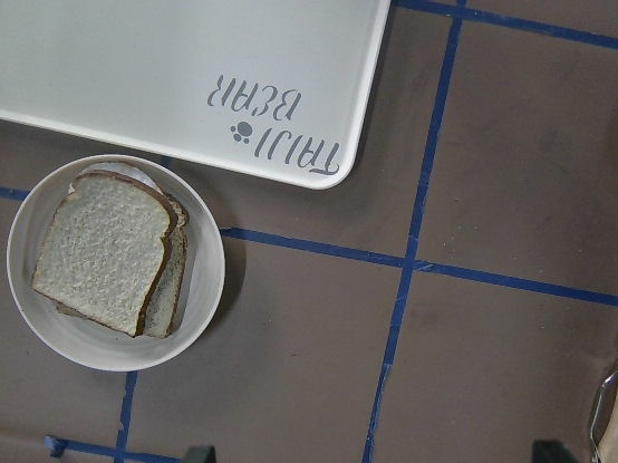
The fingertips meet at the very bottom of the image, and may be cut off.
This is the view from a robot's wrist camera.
distance from fingertips to the bread located at (x=105, y=251)? Reply in plain English. The fingertips are 37.1cm from the bread located at (x=105, y=251).
How close are the fingertips to the plate located at (x=90, y=345), distance-wise? Reply in plain English. Close to 41.6cm.
